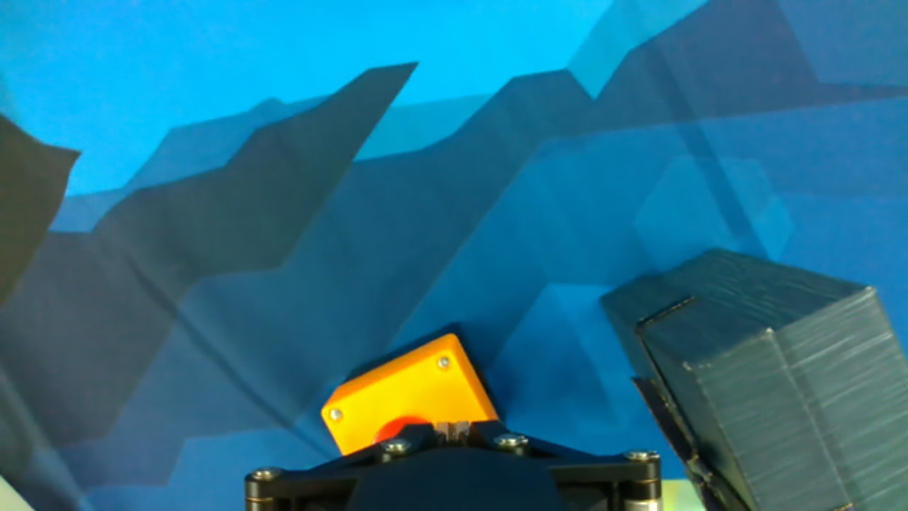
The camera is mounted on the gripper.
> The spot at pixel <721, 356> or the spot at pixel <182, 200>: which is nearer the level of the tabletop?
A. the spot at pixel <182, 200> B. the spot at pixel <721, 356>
A
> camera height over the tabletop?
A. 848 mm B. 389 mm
B
